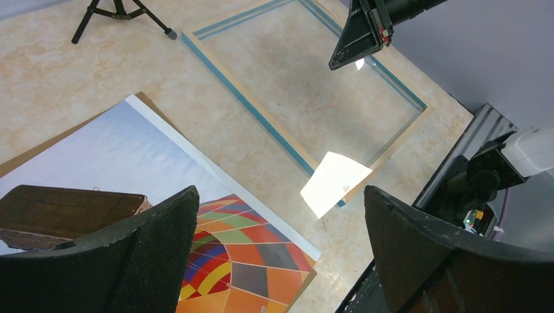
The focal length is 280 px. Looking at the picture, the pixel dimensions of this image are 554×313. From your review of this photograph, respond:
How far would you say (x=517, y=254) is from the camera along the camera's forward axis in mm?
61

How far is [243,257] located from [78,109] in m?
0.34

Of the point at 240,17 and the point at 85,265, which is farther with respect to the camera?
the point at 240,17

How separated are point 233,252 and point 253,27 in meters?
0.47

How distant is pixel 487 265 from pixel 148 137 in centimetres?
45.6

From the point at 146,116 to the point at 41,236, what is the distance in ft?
0.69

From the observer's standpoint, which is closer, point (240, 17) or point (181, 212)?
point (181, 212)

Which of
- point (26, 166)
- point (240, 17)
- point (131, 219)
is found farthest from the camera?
point (240, 17)

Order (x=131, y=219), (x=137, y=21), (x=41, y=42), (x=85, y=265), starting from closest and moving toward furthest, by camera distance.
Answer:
(x=85, y=265) → (x=131, y=219) → (x=41, y=42) → (x=137, y=21)

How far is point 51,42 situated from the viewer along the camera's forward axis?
47.0 cm

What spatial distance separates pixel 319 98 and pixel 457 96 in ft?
1.38

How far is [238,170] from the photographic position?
0.46 metres

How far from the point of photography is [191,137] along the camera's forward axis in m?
0.46

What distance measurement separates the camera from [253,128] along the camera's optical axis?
1.630ft

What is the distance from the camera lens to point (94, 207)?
0.38 metres

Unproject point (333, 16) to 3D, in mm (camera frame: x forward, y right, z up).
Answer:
(692, 128, 345)

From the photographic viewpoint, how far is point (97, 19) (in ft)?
1.68

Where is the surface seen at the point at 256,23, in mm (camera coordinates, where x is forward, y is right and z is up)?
(616, -55, 291)

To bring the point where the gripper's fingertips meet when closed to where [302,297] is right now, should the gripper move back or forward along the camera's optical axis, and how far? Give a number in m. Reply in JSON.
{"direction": "forward", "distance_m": 0.246}

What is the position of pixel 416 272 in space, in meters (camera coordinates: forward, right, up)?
(0.092, 0.044, -0.038)

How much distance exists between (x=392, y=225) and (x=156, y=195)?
368 mm

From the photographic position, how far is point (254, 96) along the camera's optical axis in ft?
1.73

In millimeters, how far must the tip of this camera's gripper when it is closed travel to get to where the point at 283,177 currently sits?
321

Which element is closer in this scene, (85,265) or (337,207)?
(85,265)

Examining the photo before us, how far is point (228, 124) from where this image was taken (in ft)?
1.60

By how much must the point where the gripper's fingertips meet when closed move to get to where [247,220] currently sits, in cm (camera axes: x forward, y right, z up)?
(27.0, -5.1, -7.5)

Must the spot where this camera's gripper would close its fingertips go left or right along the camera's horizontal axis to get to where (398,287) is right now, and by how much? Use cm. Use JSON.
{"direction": "right", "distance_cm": 4.4}
